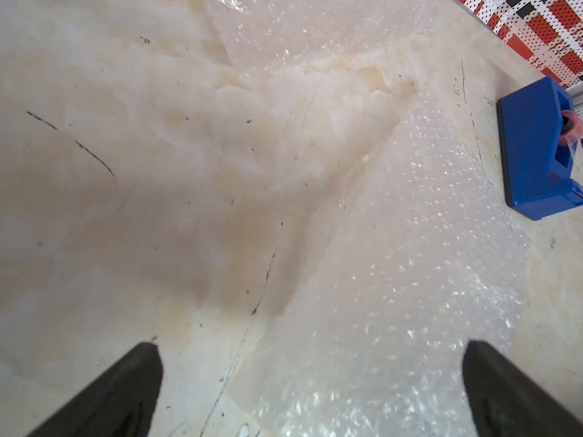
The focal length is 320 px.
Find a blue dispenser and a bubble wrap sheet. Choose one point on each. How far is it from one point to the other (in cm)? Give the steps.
Blue dispenser: at (542, 191), depth ≈ 35.4 cm
Bubble wrap sheet: at (278, 11), depth ≈ 25.8 cm
Offset in the image plane ≈ 31.8 cm
Depth offset = 35.4 - 25.8 = 9.6 cm
Straight-line distance = sqrt(offset in the image plane^2 + depth offset^2) = sqrt(31.8^2 + 9.6^2) = 33.2 cm
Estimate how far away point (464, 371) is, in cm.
9.4
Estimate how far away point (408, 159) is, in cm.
29.9
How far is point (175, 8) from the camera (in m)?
0.21
